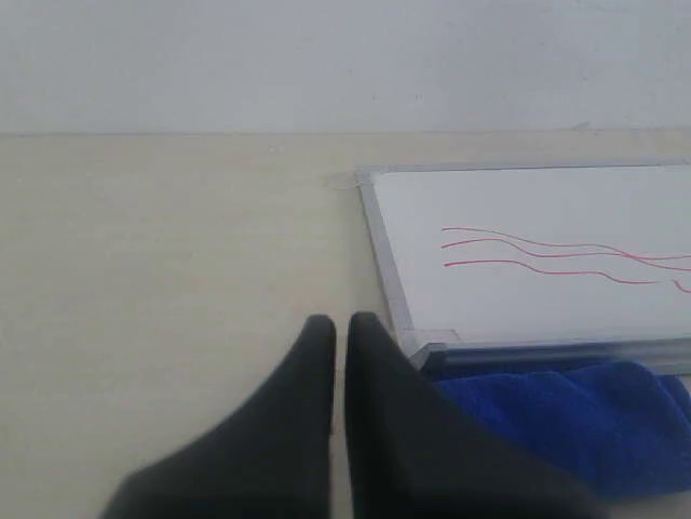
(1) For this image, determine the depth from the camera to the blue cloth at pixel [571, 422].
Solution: Roughly 29.0 cm
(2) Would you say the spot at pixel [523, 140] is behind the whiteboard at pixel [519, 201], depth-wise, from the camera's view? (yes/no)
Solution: Yes
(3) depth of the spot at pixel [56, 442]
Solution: Roughly 31.6 cm
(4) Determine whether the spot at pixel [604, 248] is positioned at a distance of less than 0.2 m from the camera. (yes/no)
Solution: No
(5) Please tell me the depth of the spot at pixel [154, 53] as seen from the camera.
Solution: Roughly 60.3 cm
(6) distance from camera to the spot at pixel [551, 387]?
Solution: Roughly 30.7 cm
